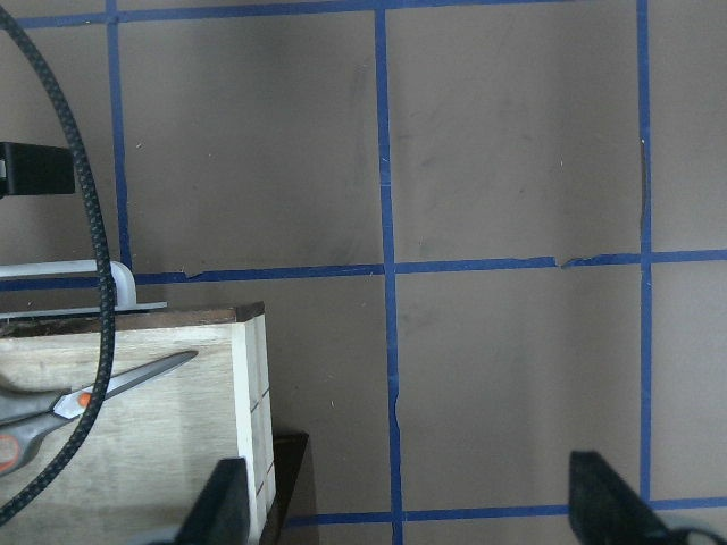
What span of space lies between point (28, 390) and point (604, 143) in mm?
511

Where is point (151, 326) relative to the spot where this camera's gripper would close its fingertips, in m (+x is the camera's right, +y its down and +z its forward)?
(-0.135, -0.028, 0.144)

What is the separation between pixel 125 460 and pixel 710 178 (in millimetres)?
545

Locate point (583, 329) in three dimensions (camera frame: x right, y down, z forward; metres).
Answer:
(0.204, 0.052, 0.493)

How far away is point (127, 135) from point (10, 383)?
0.233 meters

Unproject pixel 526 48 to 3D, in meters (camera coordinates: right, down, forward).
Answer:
(0.145, -0.204, 0.474)

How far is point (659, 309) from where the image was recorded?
491 millimetres

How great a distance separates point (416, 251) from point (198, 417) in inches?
9.29

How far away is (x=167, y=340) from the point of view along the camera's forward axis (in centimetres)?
36.9

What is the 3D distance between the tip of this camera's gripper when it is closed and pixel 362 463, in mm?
364

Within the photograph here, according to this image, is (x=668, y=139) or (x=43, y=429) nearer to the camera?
(x=43, y=429)

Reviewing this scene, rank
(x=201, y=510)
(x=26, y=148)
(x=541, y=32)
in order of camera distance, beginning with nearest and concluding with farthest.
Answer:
(x=201, y=510) < (x=26, y=148) < (x=541, y=32)

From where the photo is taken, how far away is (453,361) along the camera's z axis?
0.495 m

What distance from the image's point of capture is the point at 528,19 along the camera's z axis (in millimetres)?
472

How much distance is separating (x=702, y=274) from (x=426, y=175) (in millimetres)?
273

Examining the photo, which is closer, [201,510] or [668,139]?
[201,510]

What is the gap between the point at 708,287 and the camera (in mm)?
490

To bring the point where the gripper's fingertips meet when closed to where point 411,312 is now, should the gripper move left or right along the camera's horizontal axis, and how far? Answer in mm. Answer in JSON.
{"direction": "right", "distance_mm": 31}

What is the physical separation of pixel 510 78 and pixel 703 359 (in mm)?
319

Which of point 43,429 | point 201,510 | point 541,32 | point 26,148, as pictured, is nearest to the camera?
point 201,510

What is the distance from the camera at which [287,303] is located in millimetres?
492

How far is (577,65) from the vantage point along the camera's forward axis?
47.5 centimetres

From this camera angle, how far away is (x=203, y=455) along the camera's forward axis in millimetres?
371

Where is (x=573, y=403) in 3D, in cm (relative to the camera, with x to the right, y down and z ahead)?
(19.7, 12.2, 49.8)

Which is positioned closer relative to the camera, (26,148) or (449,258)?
(26,148)

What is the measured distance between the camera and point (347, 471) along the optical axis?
0.503m

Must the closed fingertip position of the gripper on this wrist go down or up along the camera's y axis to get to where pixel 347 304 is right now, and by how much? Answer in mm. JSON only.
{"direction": "up", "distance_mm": 30}
